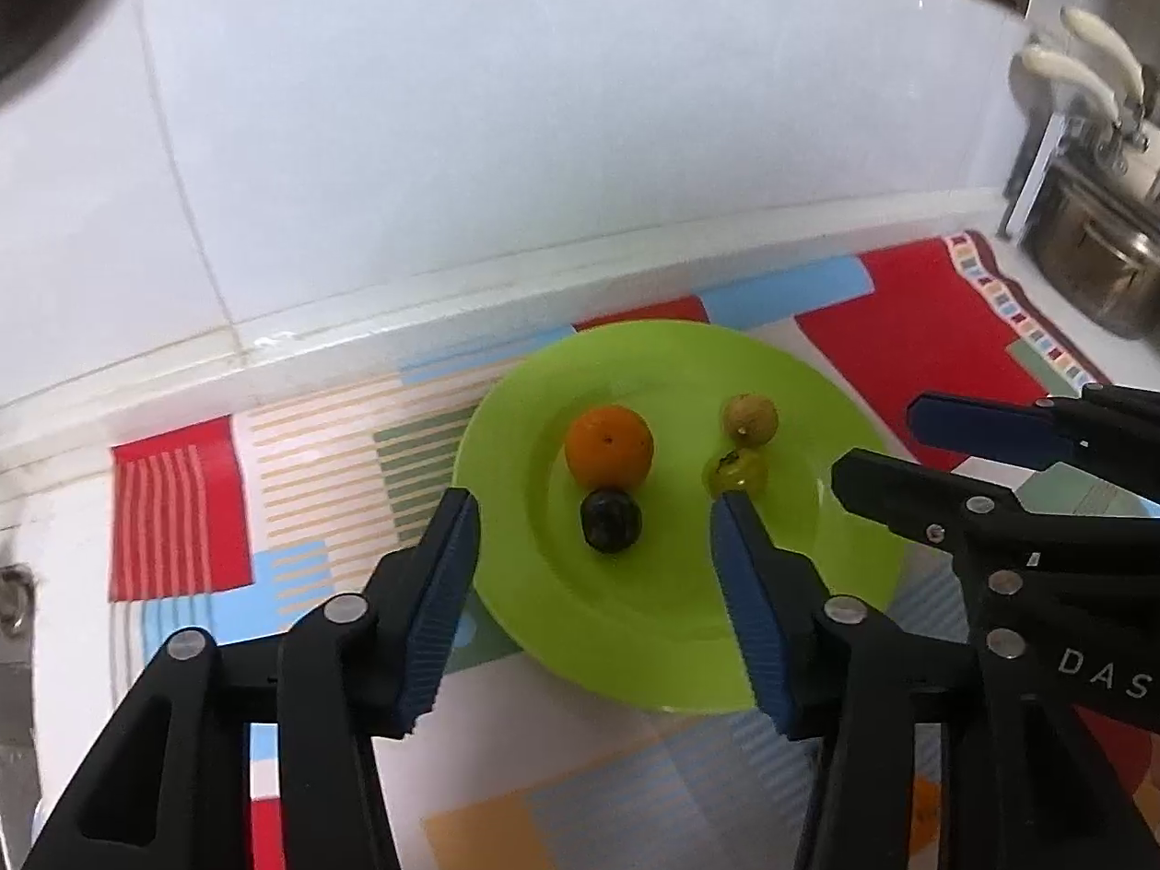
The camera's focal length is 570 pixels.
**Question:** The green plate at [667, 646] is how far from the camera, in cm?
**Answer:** 20.7 cm

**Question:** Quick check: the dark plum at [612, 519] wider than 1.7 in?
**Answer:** no

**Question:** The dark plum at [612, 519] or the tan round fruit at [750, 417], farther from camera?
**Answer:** the tan round fruit

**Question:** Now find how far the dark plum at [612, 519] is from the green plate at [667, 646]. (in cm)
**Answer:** 5.9 cm

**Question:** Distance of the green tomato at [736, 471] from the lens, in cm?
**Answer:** 25.1 cm

